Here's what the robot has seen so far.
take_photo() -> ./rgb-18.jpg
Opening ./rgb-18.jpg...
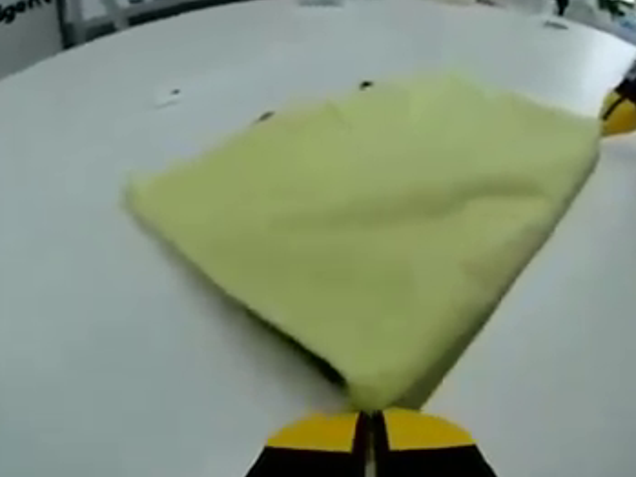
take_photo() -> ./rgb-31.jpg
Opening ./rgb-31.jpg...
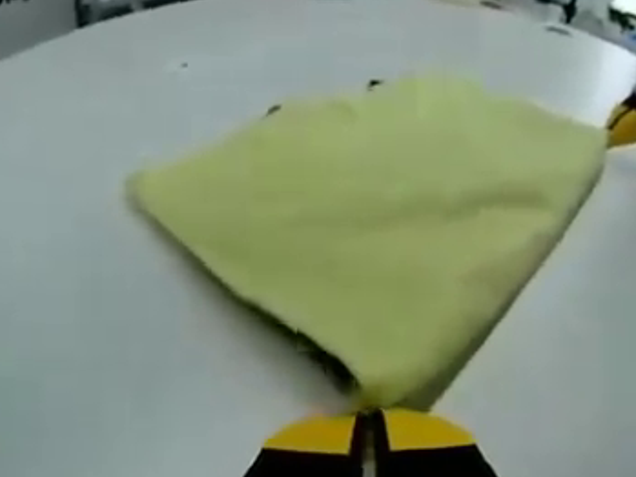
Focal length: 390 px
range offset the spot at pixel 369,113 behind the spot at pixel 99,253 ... 0.103 m
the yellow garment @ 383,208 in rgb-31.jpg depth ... 0.191 m
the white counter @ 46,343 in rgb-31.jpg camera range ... 0.139 m
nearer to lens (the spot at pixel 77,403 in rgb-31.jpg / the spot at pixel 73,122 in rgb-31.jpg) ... The spot at pixel 77,403 in rgb-31.jpg
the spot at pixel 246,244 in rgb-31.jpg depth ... 0.172 m
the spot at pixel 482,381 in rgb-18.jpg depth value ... 0.135 m
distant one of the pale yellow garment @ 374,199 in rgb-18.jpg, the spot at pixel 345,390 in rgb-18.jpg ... The pale yellow garment @ 374,199 in rgb-18.jpg
